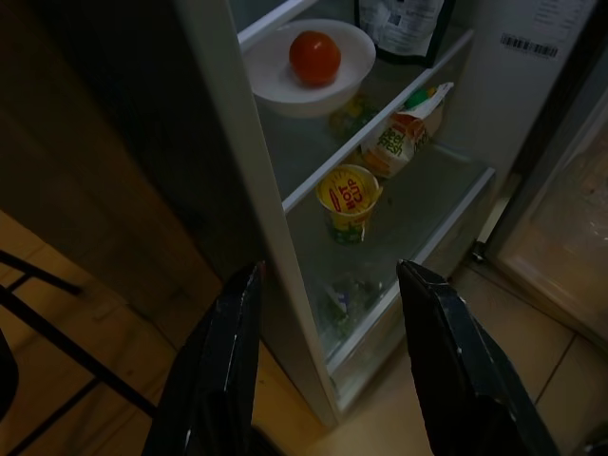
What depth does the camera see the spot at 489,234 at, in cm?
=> I'd say 83.5 cm.
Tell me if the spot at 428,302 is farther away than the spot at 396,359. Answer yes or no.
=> no
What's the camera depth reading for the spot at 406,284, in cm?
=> The depth is 10.4 cm.
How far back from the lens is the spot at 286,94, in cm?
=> About 46.6 cm.
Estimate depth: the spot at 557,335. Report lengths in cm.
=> Maybe 80.5 cm.
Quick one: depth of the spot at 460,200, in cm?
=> Estimated at 65.5 cm.
